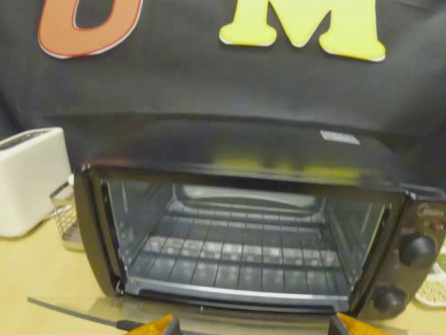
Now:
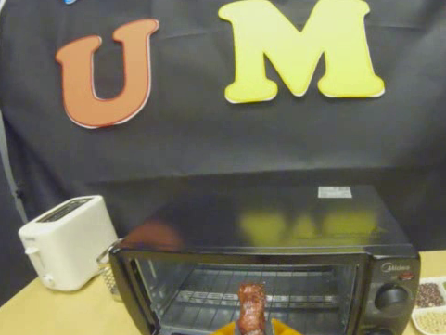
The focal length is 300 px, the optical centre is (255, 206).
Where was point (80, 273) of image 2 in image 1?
[27, 214]
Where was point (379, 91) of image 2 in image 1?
[380, 56]
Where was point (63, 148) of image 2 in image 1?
[26, 78]
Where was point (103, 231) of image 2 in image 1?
[58, 167]
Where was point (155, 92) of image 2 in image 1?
[142, 25]
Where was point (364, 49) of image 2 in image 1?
[372, 16]
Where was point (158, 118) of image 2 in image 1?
[139, 52]
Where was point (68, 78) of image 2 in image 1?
[49, 7]
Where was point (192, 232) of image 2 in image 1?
[186, 154]
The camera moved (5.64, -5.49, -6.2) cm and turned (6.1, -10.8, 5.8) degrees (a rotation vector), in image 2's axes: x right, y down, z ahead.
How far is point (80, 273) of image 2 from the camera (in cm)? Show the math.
Match in image 1: (27, 214)
Lens distortion: too large to triangulate
Depth: about 52.0 cm
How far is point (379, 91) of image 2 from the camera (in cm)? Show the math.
Match in image 1: (380, 56)
Lens distortion: too large to triangulate
Depth: about 56.3 cm
